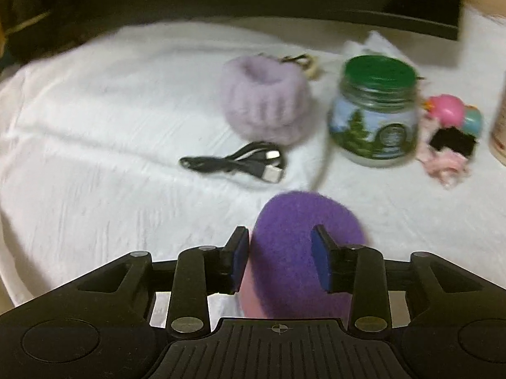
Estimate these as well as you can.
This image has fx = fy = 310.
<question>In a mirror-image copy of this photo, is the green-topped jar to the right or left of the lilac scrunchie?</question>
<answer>left</answer>
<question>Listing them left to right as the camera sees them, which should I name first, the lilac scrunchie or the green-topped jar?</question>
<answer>the lilac scrunchie</answer>
